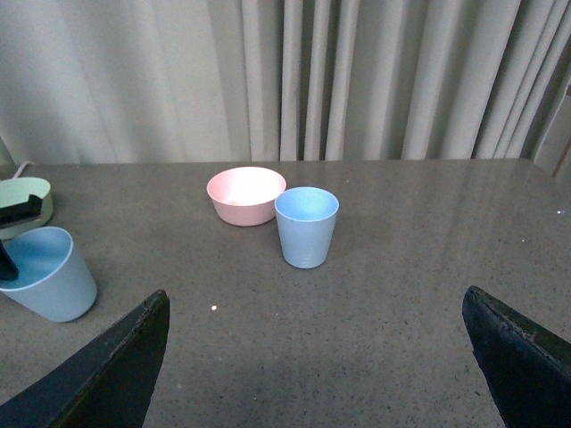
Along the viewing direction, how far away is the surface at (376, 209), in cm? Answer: about 56.9 cm
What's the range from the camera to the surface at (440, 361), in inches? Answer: about 13.3 in
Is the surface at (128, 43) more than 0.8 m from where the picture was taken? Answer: no
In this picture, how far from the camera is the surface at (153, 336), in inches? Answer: about 3.4 in
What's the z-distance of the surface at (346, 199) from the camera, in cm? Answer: about 59.6 cm
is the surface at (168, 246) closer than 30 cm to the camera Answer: no
